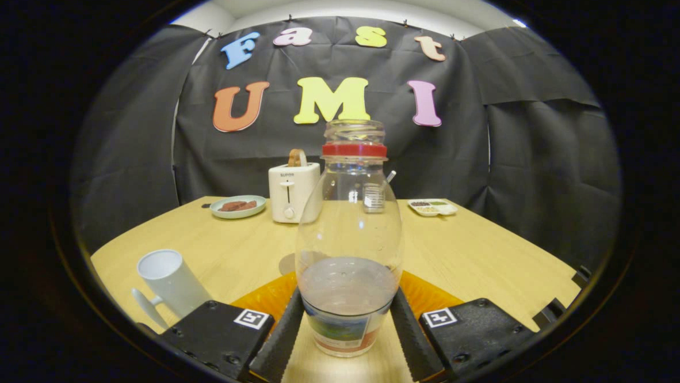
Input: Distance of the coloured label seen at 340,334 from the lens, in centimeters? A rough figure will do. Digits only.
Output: 9
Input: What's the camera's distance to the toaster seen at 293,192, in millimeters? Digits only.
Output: 443
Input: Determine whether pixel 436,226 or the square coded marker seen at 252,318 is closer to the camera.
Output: square coded marker seen at 252,318
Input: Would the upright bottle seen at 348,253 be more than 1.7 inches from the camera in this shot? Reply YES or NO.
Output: YES
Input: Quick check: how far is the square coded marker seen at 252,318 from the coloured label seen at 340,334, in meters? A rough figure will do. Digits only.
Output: 0.06
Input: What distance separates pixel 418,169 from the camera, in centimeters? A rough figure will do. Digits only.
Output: 78
